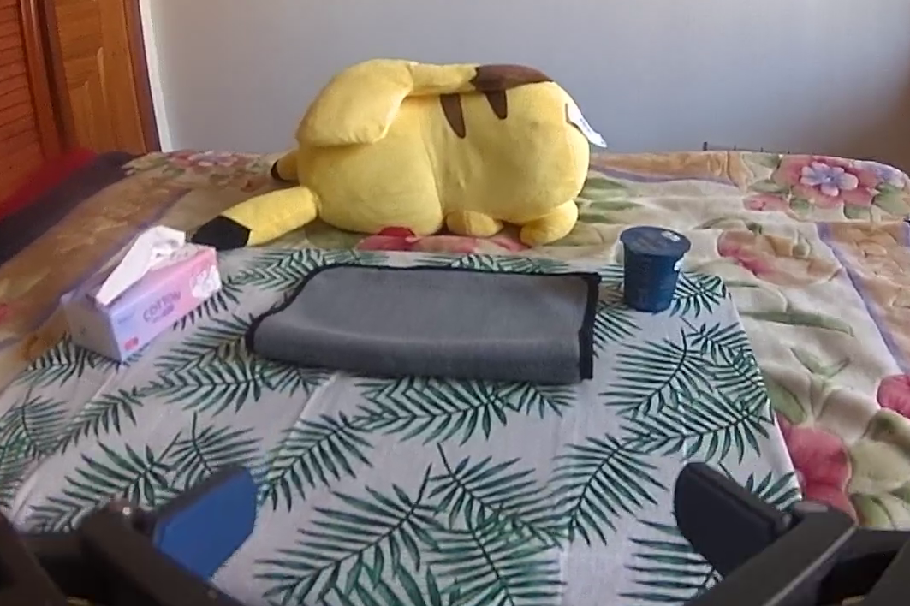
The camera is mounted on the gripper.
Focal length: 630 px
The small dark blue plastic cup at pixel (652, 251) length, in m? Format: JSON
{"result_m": 0.081}
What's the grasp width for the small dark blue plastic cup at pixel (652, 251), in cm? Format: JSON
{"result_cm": 5.4}
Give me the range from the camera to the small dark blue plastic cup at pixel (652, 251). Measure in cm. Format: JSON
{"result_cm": 56.3}
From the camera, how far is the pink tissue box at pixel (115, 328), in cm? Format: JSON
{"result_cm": 51.0}
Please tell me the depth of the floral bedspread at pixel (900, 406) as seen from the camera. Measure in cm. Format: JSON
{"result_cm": 47.3}
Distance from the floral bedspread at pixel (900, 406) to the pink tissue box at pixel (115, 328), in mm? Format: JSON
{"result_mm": 714}
